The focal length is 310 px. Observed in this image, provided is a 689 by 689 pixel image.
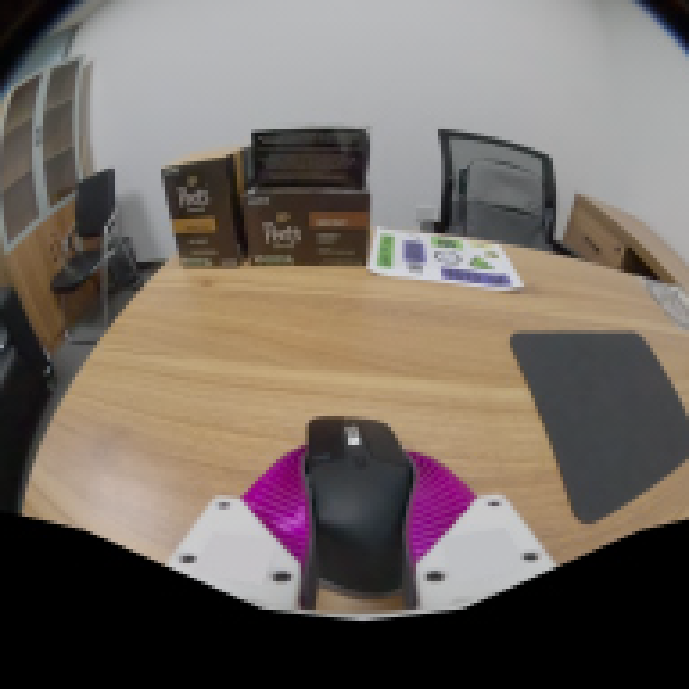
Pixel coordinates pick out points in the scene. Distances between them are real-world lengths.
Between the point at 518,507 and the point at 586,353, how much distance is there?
8.02 inches

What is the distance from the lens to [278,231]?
34.8cm

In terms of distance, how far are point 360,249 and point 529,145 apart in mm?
1484

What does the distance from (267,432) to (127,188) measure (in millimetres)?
2119

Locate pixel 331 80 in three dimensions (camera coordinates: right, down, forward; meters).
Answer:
(-0.082, -1.224, 1.068)

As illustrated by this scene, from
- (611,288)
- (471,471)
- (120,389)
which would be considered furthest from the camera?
(611,288)

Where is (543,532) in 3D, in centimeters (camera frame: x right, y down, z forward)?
(13.2, 13.0, 15.0)

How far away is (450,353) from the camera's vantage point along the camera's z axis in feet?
0.901

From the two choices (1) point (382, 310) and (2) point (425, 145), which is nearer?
(1) point (382, 310)

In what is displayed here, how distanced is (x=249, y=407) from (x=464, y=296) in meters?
0.260

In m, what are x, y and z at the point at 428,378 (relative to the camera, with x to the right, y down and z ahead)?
(0.070, 0.029, 0.254)

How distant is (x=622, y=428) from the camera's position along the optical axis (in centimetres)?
19.5

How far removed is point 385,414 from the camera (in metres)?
0.230

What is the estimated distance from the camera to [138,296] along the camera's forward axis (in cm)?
34.4

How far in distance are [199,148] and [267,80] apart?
0.530m

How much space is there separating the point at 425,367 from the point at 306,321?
0.122m

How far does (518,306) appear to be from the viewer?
0.327 metres

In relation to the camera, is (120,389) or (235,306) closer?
(120,389)

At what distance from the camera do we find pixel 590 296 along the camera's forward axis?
0.355m

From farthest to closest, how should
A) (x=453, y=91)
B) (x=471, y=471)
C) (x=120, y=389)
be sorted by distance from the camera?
(x=453, y=91) → (x=120, y=389) → (x=471, y=471)

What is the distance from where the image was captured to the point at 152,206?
1.558 m

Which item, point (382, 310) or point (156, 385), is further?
point (382, 310)

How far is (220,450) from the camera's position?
0.204m
